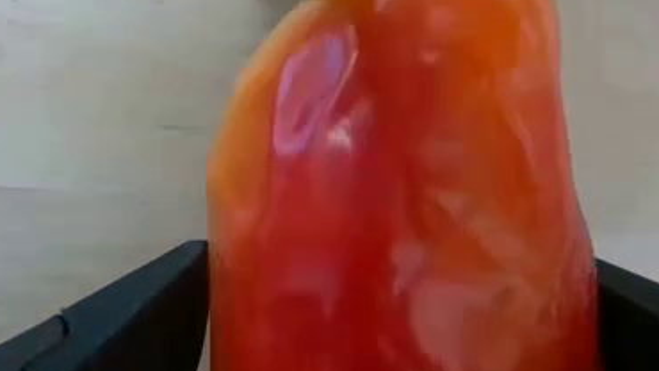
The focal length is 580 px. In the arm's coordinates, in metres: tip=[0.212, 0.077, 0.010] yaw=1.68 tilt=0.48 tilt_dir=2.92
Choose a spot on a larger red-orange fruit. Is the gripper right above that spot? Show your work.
Larger red-orange fruit: pixel (401, 161)
Spot straight below the gripper: (378, 266)
Offset right in the image ≈ -0.006 m (as if seen from straight overhead; perspective puts the point's pixel right of the landing spot)
Offset up in the image ≈ 0.016 m
Image right, in the arm's axes = (cos(yaw), sin(yaw)) = (cos(1.68), sin(1.68)) = (-0.109, 0.994)
Image up, in the arm's axes = (-sin(yaw), cos(yaw)) = (-0.994, -0.109)
Move = offset right · image right + offset up · image up = -0.006 · (-0.109, 0.994) + 0.016 · (-0.994, -0.109) = (-0.015, -0.008) m
New position = tip + move = (0.212, 0.077) + (-0.015, -0.008) = (0.197, 0.069) m
Distance to move = √((-0.015)² + (-0.008)²) = 0.017 m
Lined up (within 0.02 m)? 0.017 < 0.02, so yes
